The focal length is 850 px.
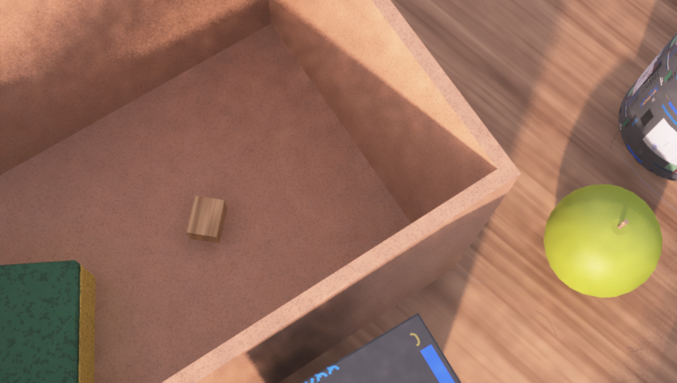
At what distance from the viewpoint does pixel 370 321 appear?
479 mm

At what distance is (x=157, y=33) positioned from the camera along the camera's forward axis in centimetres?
47.3

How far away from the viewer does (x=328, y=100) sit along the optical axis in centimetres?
51.7

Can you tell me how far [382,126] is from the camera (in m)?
0.447

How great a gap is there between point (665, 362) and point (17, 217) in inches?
15.15

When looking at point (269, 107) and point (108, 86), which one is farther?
point (269, 107)

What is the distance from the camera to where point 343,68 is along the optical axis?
45.1cm

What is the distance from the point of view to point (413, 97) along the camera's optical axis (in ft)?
1.241

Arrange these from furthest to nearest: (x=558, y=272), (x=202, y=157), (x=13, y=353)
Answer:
(x=202, y=157)
(x=558, y=272)
(x=13, y=353)

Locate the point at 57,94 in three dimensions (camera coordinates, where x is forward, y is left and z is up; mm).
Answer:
(466, 155, 53)

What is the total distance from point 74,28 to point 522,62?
27.5 cm

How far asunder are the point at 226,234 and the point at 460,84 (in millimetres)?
174

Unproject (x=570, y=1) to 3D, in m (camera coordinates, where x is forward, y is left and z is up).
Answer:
(0.555, -0.152, 0.125)

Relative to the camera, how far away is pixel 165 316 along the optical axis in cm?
48.2

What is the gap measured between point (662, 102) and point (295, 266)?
0.735ft

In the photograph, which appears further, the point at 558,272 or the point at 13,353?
the point at 558,272

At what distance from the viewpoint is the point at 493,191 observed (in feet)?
1.100

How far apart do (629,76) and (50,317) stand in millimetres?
376

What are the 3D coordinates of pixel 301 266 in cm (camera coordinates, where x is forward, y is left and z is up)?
(49.3, 2.2, -4.3)

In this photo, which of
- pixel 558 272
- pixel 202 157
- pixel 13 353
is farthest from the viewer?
pixel 202 157

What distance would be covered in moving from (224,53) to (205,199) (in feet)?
0.336

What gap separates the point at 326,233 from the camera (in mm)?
499

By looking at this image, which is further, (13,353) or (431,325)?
(431,325)
